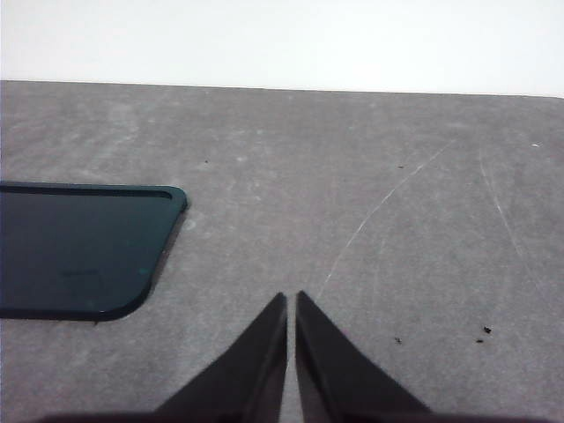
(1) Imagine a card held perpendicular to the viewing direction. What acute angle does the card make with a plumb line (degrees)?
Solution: 34
